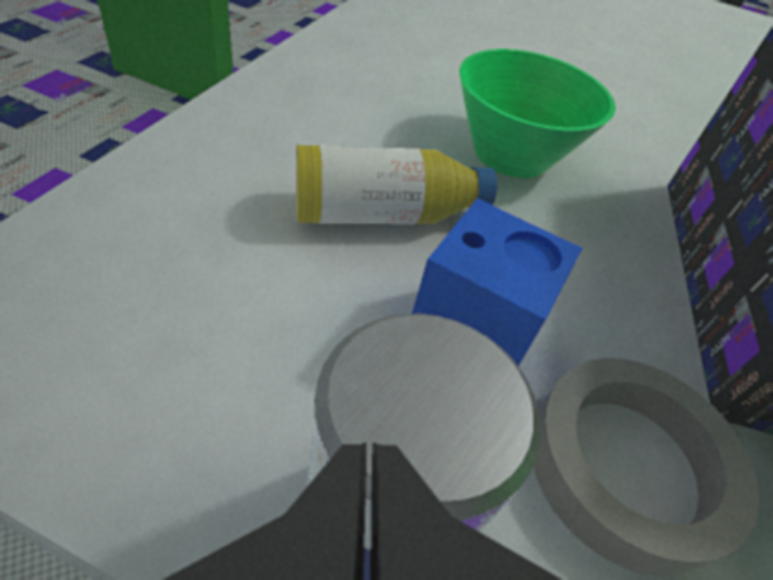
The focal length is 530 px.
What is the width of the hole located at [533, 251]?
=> 0.031 metres
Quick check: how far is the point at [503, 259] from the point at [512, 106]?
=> 0.266 metres
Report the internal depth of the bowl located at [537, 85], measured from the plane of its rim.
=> 0.062 metres
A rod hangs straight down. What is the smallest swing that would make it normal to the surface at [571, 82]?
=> 67 deg
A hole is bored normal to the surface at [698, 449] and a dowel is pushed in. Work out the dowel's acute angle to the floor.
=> 0 deg
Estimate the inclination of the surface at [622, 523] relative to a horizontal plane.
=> 0 deg
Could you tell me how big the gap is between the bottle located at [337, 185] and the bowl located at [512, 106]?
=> 0.034 metres
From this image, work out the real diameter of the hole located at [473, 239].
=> 0.013 metres
